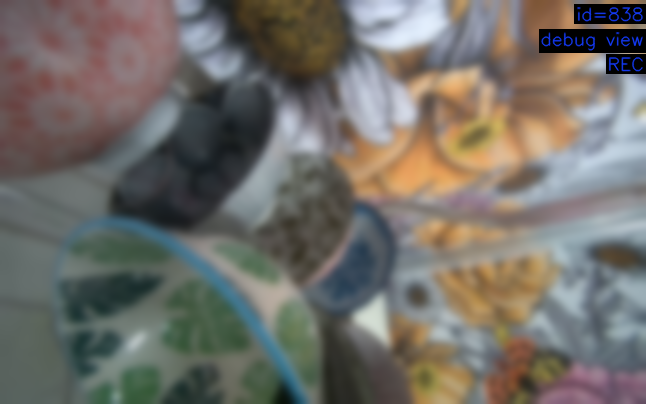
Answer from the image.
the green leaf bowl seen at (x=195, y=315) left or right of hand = Left.
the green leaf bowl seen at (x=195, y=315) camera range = 122 millimeters.
